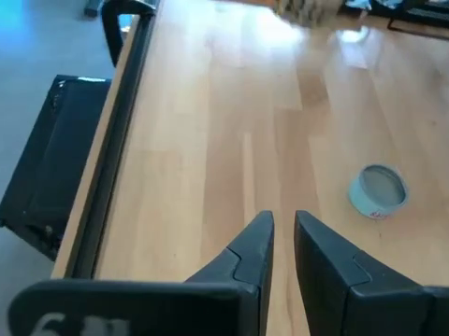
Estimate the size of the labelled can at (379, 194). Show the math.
Actual size: about 6.2 cm
Edges: (360, 172), (394, 211)
Size in pixels = sqrt((394 - 360)^2 + (211 - 172)^2) = 52 px
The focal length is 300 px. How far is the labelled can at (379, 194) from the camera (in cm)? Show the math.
Depth = focal length * actual size / size in pixels = 300 * 6.2 / 52 = 35.8 cm
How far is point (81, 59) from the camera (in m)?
1.606
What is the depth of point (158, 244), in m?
0.319
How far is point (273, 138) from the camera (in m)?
0.426
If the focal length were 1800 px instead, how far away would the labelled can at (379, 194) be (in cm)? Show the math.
Depth = focal length * actual size / size in pixels = 1800 * 6.2 / 52 = 214.6 cm
